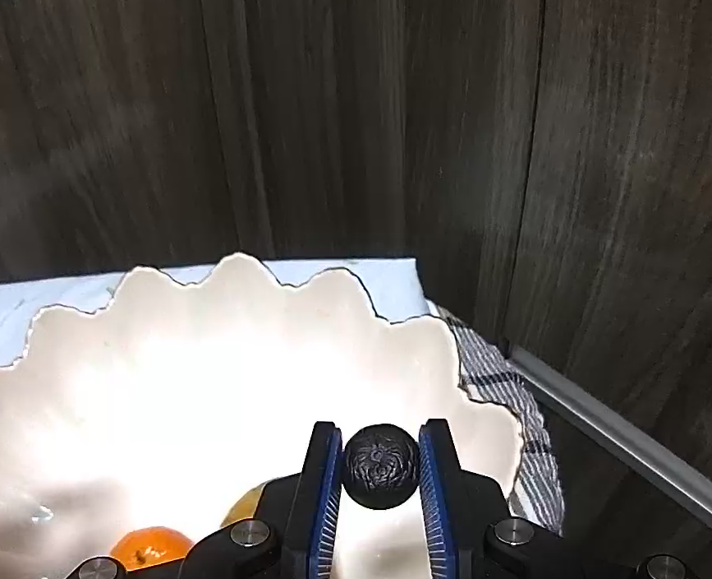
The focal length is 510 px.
Input: Which has the larger distance to the camera, pixel 6,166 or pixel 191,384?
Output: pixel 6,166
Input: how far away is pixel 258,23 from the camera in this shot
Measure in inches. Number only.
Output: 19.2
Input: Could you estimate how far pixel 80,25 is from the camera in inches? Number only.
Output: 15.8
Input: Give the depth of pixel 206,458 relative to the camera. Measure in inches. Number only.
Output: 10.0
Input: does pixel 640,486 sit closer to the lens than pixel 345,354 does
True or false?
Output: False
Input: Compute the norm of the vector from pixel 640,486 to pixel 6,166. Measure in inches. Number only.
Output: 25.3
Input: Please determine how far apart pixel 206,458 and pixel 80,25 are. Measure in inches. Number only.
Output: 17.0
